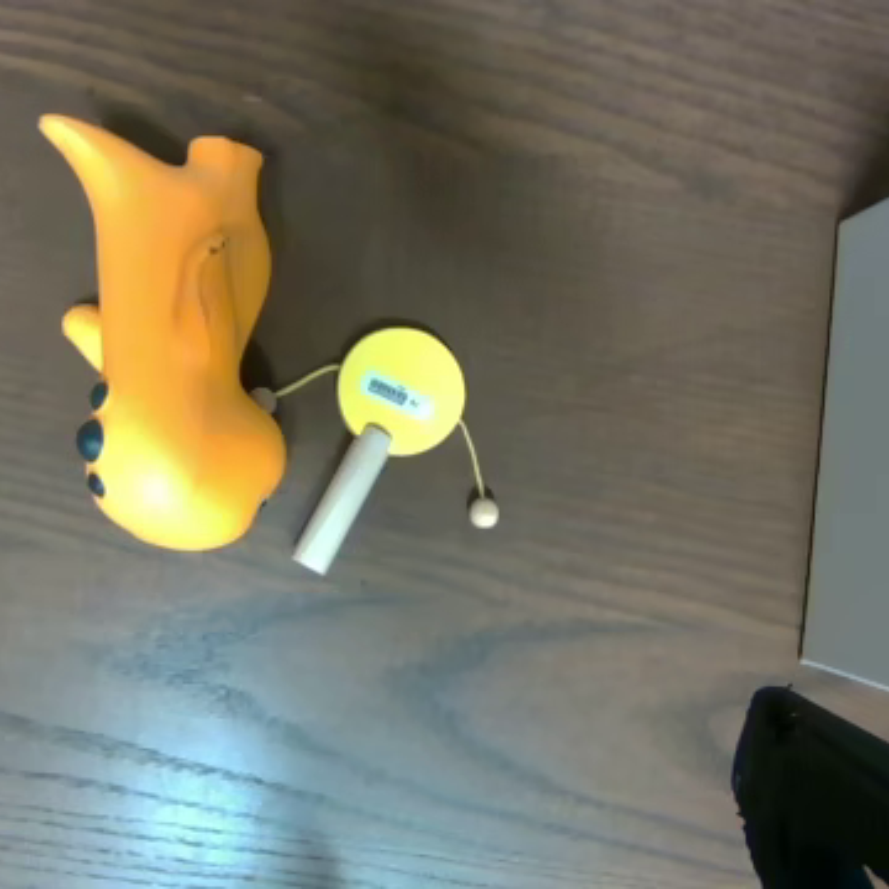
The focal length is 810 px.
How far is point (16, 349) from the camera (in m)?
0.32
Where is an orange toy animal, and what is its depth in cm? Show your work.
Location: (179, 440)
Opposite edges: (151, 156), (191, 549)
Size in pixels = sqrt((191 - 151)**2 + (549 - 156)**2) = 395 px
Actual size ~ 13.1 cm
Depth = focal length * actual size / size in pixels = 810 * 13.1 / 395 = 26.9 cm
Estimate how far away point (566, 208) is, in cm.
33.2
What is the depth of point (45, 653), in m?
0.31
